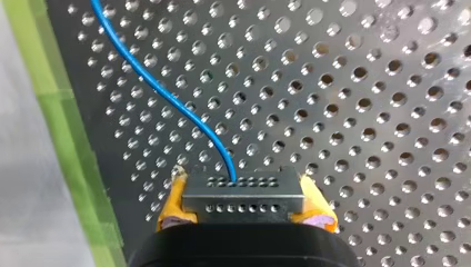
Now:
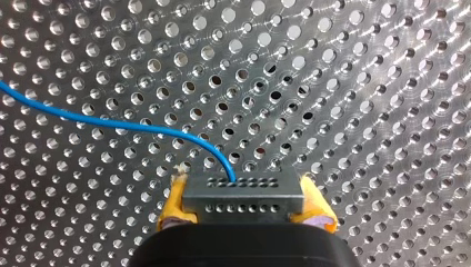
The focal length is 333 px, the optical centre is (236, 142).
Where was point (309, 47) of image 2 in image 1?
out of view
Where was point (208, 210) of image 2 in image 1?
moved
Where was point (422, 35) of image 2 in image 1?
out of view
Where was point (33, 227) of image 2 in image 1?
hidden
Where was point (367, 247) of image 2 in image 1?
out of view
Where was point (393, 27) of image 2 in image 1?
out of view
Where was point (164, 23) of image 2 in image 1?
out of view
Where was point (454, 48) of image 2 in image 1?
out of view
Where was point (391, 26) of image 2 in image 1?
out of view
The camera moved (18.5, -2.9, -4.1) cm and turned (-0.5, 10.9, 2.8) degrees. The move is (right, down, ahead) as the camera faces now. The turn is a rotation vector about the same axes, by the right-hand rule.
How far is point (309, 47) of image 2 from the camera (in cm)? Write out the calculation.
Match in image 1: out of view, so can't triangulate
Depth by eye ~ 22.5 cm
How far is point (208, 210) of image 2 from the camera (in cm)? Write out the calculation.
Match in image 1: it moved, so can't triangulate
Depth by eye ~ 11.3 cm
